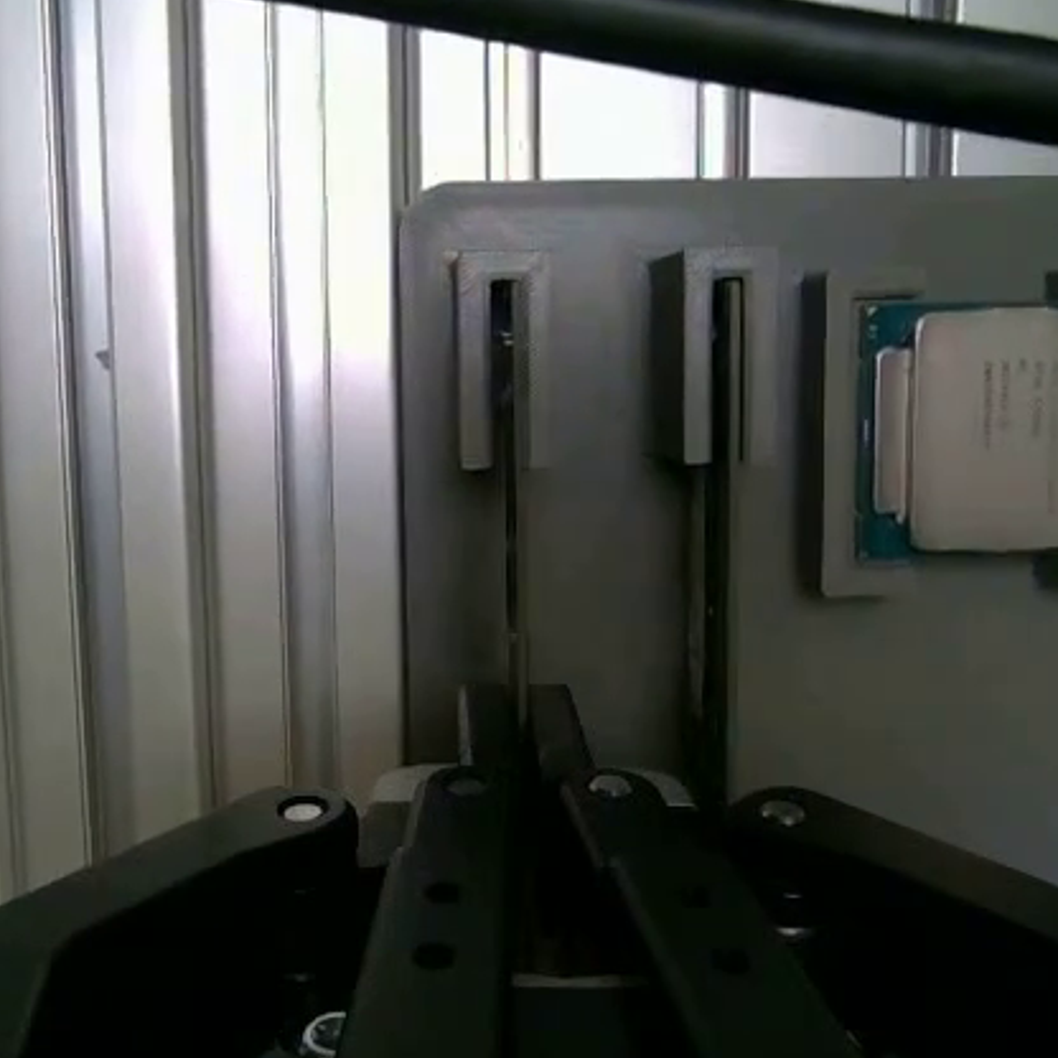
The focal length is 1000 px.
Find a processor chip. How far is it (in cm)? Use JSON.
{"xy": [1005, 410], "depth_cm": 17.4}
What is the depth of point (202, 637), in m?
0.19
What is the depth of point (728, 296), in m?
0.16
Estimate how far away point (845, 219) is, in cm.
18.3
